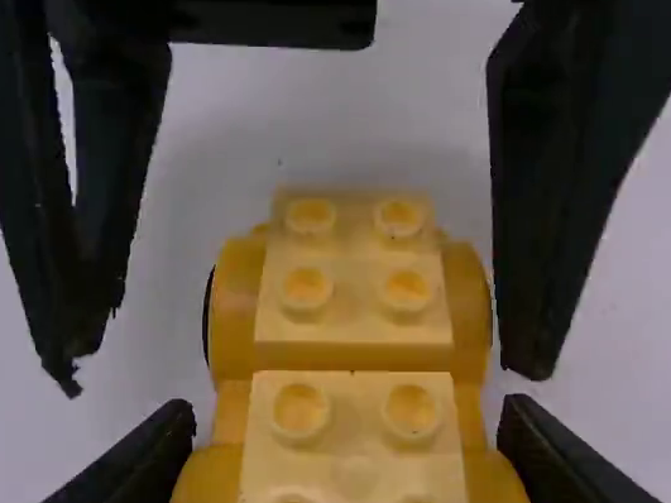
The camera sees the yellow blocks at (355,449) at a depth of 7 centimeters.
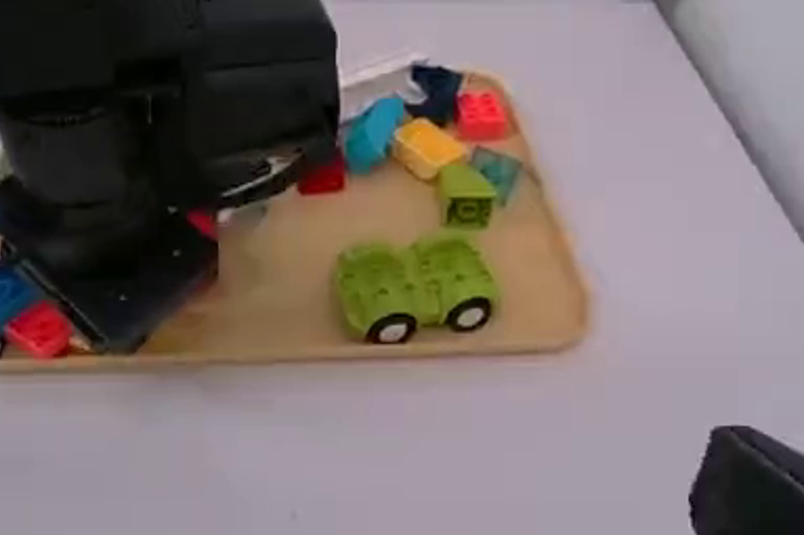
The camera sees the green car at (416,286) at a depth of 48 centimeters.
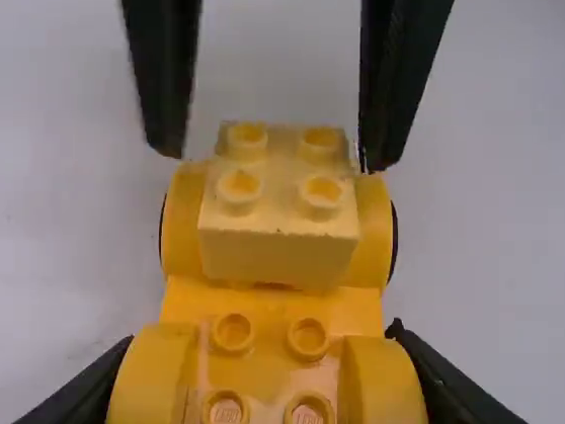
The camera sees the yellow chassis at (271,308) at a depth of 9 centimeters.
